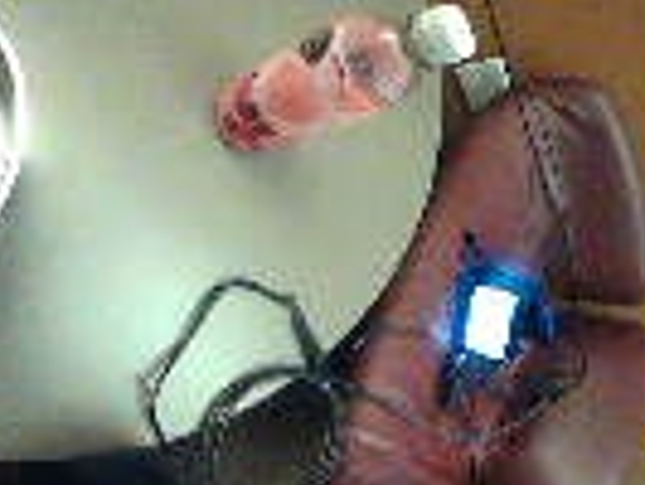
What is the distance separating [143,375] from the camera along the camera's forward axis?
0.26m

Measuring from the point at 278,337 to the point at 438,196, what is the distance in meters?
0.33

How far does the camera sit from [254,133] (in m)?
0.30

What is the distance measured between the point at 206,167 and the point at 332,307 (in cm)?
19.5

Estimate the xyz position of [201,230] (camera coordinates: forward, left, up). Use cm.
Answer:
(30.9, 10.4, 1.3)

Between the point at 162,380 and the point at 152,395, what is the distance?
15mm

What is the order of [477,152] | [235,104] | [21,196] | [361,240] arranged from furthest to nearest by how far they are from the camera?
[477,152] > [361,240] > [235,104] > [21,196]

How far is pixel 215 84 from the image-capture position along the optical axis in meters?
0.34

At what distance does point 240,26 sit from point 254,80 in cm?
12.7

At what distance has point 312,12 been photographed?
0.42 meters

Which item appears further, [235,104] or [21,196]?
[235,104]

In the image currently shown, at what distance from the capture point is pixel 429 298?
1.630ft

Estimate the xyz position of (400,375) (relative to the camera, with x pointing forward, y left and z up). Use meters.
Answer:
(0.445, -0.103, -0.166)

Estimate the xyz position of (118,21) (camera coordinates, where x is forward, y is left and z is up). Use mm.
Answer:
(283, 174, 213)

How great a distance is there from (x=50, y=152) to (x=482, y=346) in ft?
1.87

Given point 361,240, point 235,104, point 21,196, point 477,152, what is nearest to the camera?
point 21,196

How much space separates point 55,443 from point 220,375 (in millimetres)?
156

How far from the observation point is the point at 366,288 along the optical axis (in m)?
0.43

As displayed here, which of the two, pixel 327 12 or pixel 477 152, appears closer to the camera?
pixel 327 12

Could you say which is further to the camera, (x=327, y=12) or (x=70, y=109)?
(x=327, y=12)

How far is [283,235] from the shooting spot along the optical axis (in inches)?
14.29

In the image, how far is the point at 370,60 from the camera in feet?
0.67

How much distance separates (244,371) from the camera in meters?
0.32
